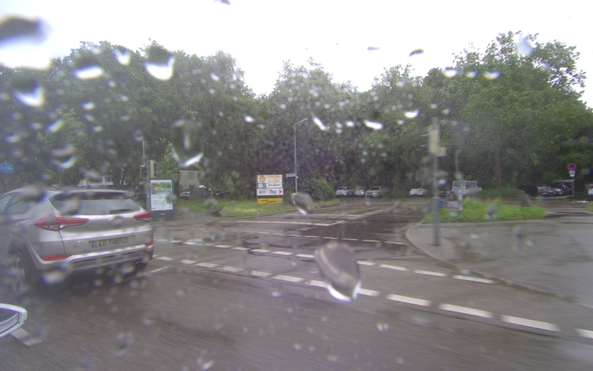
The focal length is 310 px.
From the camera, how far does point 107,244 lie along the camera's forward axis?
4.50m

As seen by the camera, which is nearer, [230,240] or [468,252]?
[468,252]

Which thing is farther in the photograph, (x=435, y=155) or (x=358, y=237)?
(x=358, y=237)

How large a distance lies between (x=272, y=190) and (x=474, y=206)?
15.4 m

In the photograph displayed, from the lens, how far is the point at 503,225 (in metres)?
10.9

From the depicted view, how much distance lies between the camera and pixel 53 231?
4108 millimetres

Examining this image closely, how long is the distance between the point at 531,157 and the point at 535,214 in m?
31.3

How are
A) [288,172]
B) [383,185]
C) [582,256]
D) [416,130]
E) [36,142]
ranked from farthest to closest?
1. [383,185]
2. [416,130]
3. [288,172]
4. [36,142]
5. [582,256]

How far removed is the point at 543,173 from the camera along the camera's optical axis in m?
49.9

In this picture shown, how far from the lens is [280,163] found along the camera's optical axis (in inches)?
1303

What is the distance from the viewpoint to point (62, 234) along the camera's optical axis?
13.5 feet

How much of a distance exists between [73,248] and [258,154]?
1277 inches

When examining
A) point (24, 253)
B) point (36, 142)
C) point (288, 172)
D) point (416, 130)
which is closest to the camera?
point (24, 253)

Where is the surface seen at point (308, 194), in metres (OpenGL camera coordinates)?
(1.28, -0.92, -31.33)

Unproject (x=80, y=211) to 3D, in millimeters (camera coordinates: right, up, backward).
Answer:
(-3025, -354, -4280)

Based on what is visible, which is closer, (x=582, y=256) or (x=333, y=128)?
(x=582, y=256)

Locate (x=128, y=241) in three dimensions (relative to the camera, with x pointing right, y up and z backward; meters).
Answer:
(-2.62, -0.84, -4.76)

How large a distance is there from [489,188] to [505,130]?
12879mm

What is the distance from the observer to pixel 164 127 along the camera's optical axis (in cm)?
3076

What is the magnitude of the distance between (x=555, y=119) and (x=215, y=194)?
3649 cm

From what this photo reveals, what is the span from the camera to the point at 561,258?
655 cm

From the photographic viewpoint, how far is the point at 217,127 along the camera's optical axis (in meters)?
35.0

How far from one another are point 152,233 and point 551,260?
805 cm
